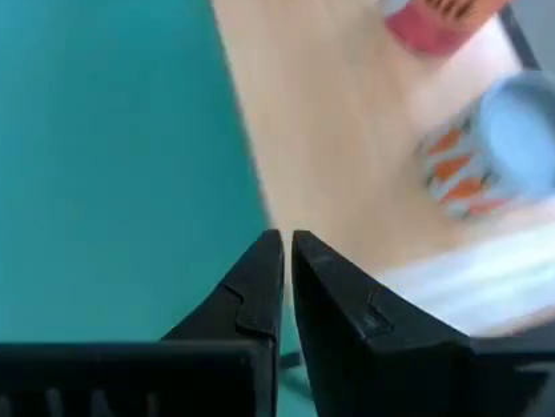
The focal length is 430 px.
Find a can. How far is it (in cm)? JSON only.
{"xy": [513, 155], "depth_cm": 20.5}
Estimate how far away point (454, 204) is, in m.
0.24
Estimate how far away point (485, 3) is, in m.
0.23
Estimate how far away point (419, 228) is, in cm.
23.9
